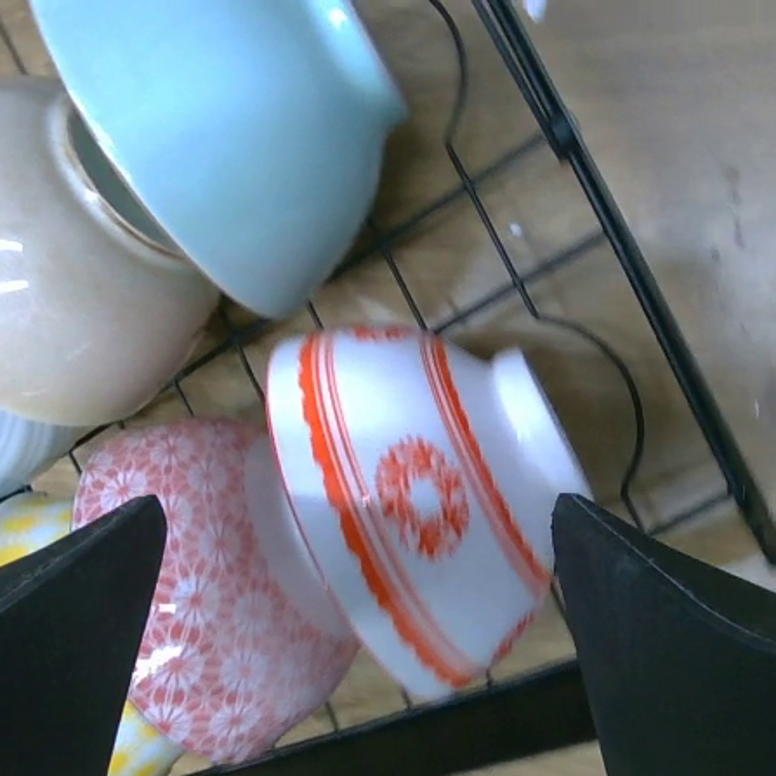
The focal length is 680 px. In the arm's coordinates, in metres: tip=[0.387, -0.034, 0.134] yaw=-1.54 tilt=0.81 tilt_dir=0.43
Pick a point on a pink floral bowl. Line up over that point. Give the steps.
Pink floral bowl: at (249, 646)
Where the gripper would land: (361, 506)
Offset right in the image ≈ -0.038 m
Offset up in the image ≈ -0.046 m
Image right, in the arm's axes = (cos(yaw), sin(yaw)) = (cos(-1.54), sin(-1.54)) = (0.031, -1.000)
Image up, in the arm's axes = (-sin(yaw), cos(yaw)) = (1.000, 0.031)
Move = offset right × image right + offset up × image up = -0.038 × (0.031, -1.000) + (-0.046) × (1.000, 0.031) = (-0.047, 0.037) m
Target = tip + move = (0.387, -0.034) + (-0.047, 0.037) = (0.340, 0.003) m
Length of the move = √((-0.047)² + 0.037²) = 0.060 m
Already lined up (within 0.02 m)? 0.060 ≥ 0.02, so no
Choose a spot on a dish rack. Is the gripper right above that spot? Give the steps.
Dish rack: at (526, 712)
Where the gripper would land: (361, 506)
Offset right in the image ≈ 0.025 m
Offset up in the image ≈ -0.086 m
Image right, in the arm's axes = (cos(yaw), sin(yaw)) = (cos(-1.54), sin(-1.54)) = (0.031, -1.000)
Image up, in the arm's axes = (-sin(yaw), cos(yaw)) = (1.000, 0.031)
Move = offset right × image right + offset up × image up = 0.025 × (0.031, -1.000) + (-0.086) × (1.000, 0.031) = (-0.085, -0.028) m
Target = tip + move = (0.387, -0.034) + (-0.085, -0.028) = (0.302, -0.062) m
Length of the move = √((-0.085)² + (-0.028)²) = 0.089 m
Lined up (within 0.02 m)? 0.089 ≥ 0.02, so no
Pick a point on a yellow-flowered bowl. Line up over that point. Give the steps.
Yellow-flowered bowl: at (28, 521)
Where the gripper would land: (361, 506)
Offset right in the image ≈ -0.136 m
Offset up in the image ≈ -0.025 m
Image right, in the arm's axes = (cos(yaw), sin(yaw)) = (cos(-1.54), sin(-1.54)) = (0.031, -1.000)
Image up, in the arm's axes = (-sin(yaw), cos(yaw)) = (1.000, 0.031)
Move = offset right × image right + offset up × image up = -0.136 × (0.031, -1.000) + (-0.025) × (1.000, 0.031) = (-0.029, 0.135) m
Target = tip + move = (0.387, -0.034) + (-0.029, 0.135) = (0.358, 0.101) m
Length of the move = √((-0.029)² + 0.135²) = 0.138 m
Already lined up (within 0.02 m)? 0.138 ≥ 0.02, so no
